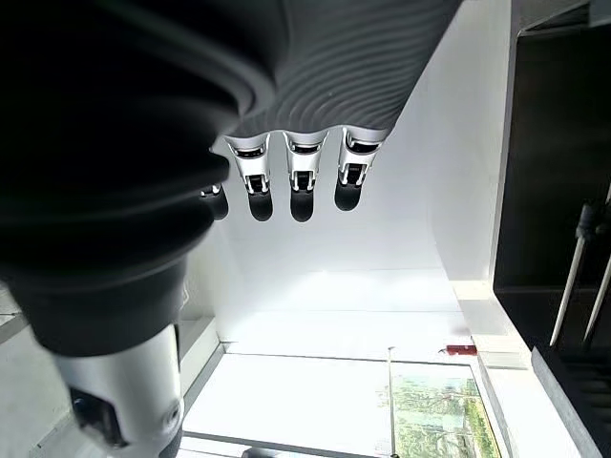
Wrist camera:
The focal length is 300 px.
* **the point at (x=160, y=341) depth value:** 0.068m
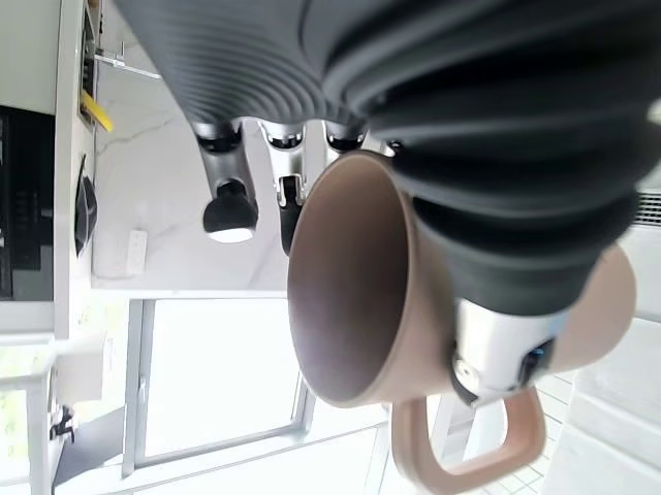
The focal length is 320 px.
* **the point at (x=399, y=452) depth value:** 0.097m
